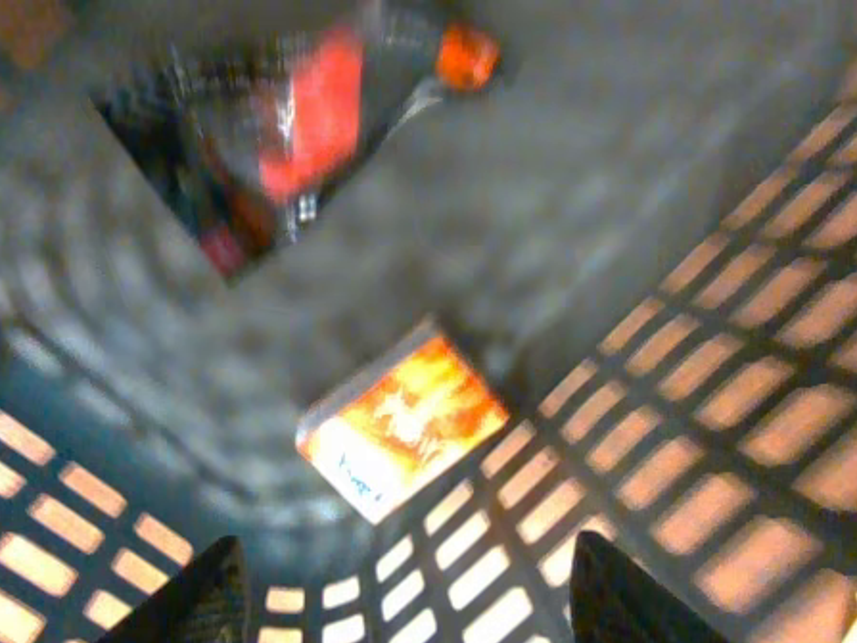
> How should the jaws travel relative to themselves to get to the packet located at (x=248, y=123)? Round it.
left: 0.06 m, up: 0.04 m and forward: 0.19 m
